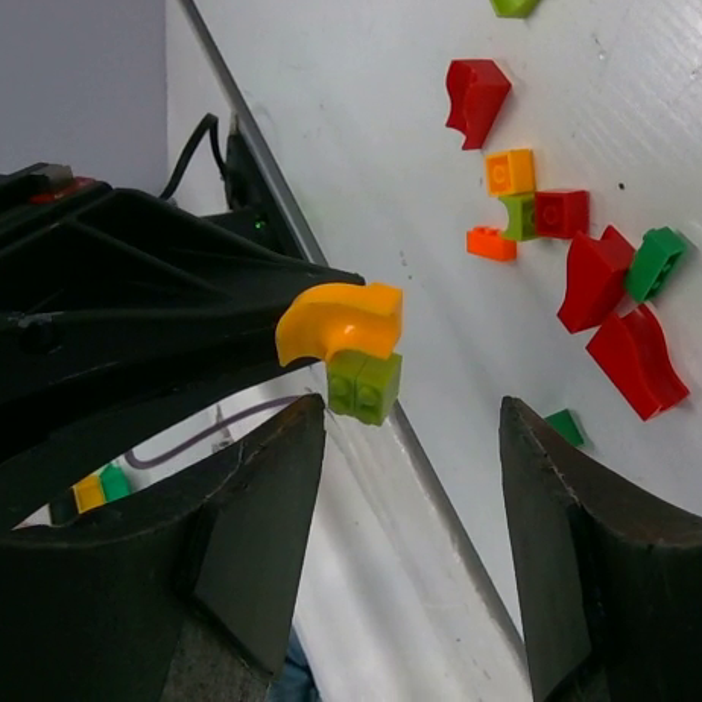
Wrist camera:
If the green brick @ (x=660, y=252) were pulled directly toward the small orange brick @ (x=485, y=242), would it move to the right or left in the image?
left

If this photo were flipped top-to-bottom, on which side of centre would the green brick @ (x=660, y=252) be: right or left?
right

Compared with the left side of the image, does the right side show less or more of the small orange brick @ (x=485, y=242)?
more

